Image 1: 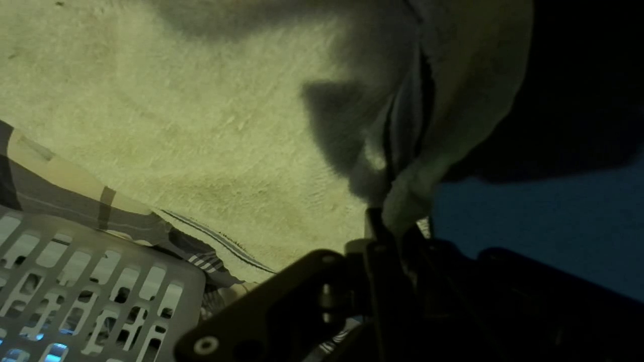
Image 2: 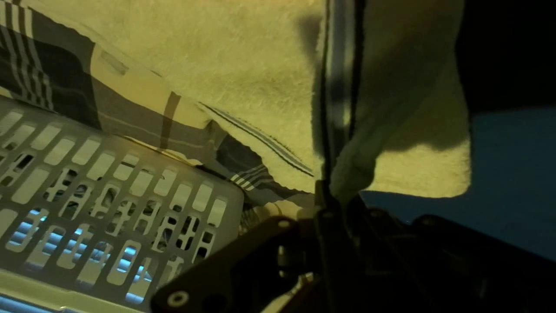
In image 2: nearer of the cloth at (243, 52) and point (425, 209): The cloth at (243, 52)
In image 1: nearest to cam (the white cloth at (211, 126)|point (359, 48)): Point (359, 48)
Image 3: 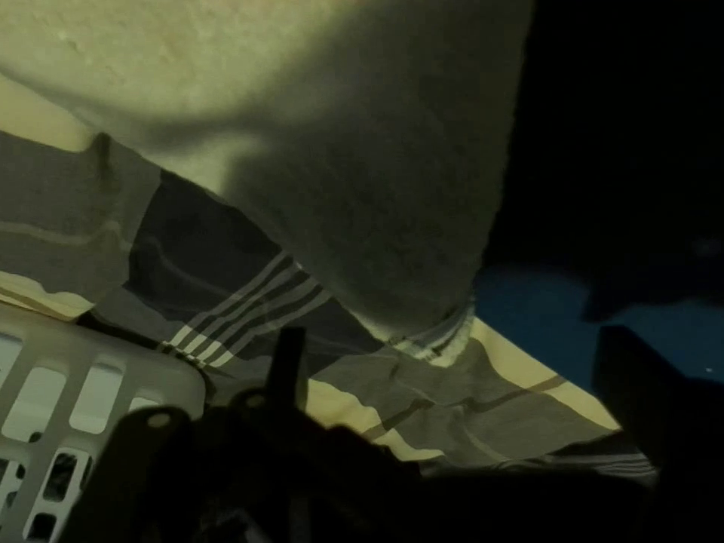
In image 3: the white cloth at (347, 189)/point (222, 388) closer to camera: The white cloth at (347, 189)
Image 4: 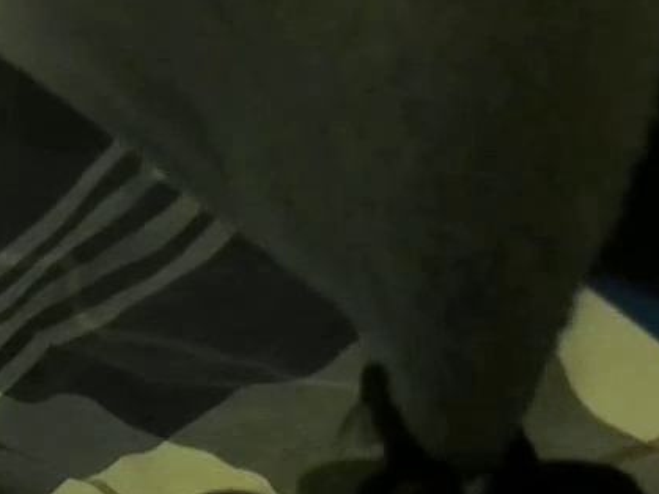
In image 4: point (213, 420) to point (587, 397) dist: 0.118 m
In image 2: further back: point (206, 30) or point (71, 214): Point (71, 214)
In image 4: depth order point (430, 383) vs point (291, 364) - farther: Point (291, 364)
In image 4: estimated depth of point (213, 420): 0.341 m
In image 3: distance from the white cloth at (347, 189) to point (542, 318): 0.089 m
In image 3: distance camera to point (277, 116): 0.130 m
